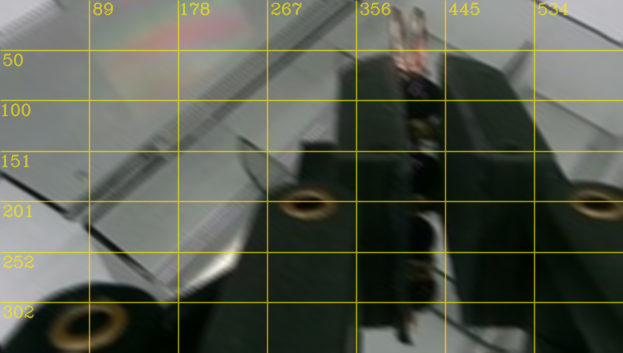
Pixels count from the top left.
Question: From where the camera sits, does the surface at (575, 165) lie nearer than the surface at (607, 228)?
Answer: no

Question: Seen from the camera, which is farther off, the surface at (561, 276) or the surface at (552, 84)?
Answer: It's the surface at (552, 84).

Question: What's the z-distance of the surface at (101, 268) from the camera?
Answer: 8.8 inches.

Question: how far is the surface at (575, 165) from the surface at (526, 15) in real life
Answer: Best guess: 2.6 inches.

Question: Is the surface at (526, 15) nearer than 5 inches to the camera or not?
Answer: no

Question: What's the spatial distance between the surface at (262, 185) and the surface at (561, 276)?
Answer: Somewhere around 6.8 inches.

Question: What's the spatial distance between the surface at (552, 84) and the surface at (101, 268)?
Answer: Just about 7.7 inches.

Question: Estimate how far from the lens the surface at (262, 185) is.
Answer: 9.3 inches or so.

